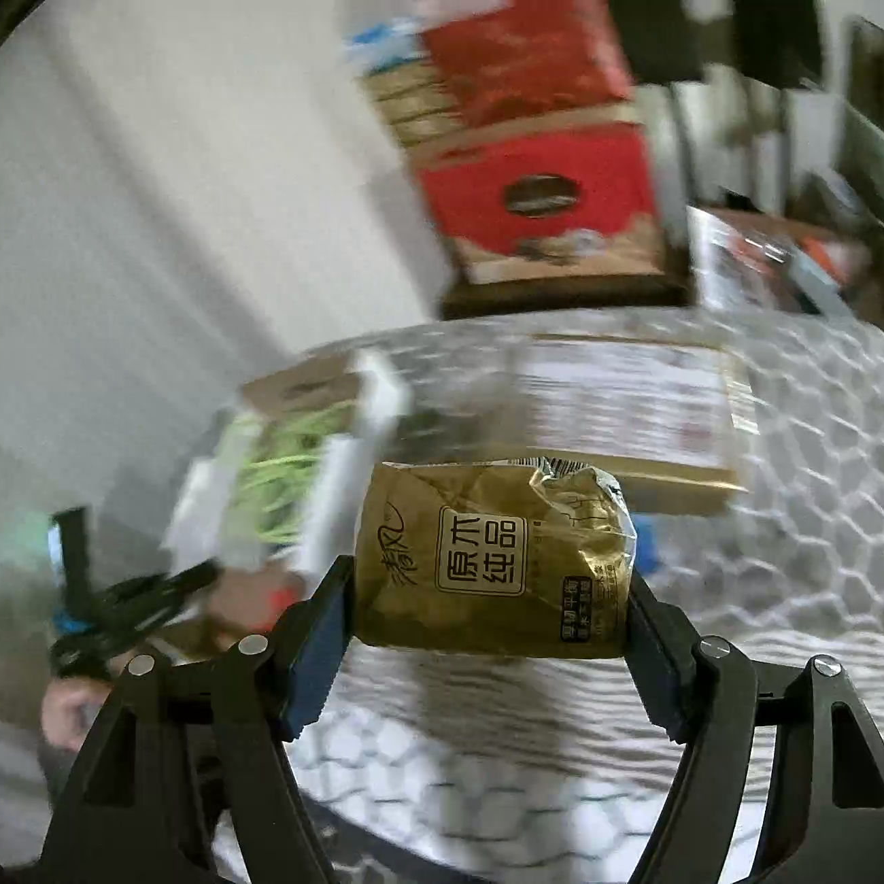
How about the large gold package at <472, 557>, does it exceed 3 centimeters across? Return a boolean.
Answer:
true
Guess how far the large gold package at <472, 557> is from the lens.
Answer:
9.5 centimeters
